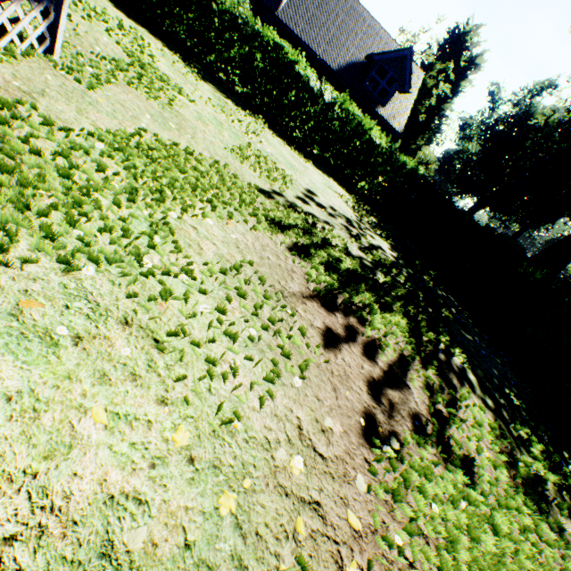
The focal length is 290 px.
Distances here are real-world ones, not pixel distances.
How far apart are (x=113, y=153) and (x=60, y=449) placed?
10.3ft

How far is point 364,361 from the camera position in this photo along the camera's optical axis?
11.1 ft

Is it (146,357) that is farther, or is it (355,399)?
(355,399)

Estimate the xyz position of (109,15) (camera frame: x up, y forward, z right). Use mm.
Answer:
(6510, 6887, -4250)

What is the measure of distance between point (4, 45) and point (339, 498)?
5.75m

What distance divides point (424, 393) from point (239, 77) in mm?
11814

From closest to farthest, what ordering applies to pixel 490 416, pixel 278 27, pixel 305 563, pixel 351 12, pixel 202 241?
1. pixel 305 563
2. pixel 202 241
3. pixel 490 416
4. pixel 278 27
5. pixel 351 12

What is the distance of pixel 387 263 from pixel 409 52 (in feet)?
58.3

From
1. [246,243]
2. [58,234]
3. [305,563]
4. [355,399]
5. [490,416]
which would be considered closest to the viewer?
[305,563]

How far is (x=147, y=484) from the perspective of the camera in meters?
1.35

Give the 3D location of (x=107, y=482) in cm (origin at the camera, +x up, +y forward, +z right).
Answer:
(-88, 127, -79)

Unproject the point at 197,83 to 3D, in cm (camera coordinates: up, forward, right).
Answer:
(589, 833, -256)

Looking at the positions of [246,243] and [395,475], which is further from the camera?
[246,243]

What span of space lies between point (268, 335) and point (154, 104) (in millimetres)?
5174

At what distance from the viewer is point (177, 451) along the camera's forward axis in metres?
1.52

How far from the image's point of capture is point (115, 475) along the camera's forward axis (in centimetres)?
130

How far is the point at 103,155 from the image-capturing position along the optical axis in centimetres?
304

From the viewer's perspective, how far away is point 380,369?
3482 mm

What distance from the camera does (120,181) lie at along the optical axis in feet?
9.16

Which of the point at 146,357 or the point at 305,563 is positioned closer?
the point at 305,563

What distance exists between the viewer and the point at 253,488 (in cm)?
161

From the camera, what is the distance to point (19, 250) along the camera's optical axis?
1.78 m

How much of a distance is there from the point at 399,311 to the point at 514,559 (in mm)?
3182
